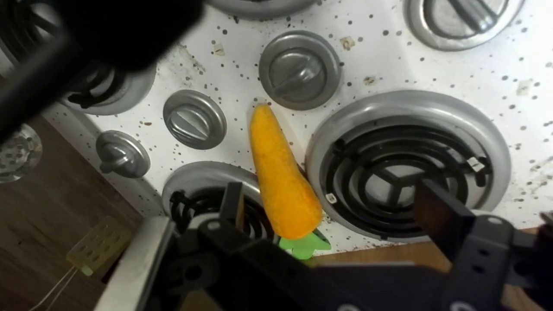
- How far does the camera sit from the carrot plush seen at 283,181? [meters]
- 0.235 meters
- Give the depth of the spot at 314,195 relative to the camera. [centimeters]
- 24.8 centimeters
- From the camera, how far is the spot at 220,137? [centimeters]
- 25.7 centimeters
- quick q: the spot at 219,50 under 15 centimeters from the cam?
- No
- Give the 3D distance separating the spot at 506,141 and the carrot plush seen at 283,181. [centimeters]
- 15.0 centimeters
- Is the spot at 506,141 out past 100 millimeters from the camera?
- Yes
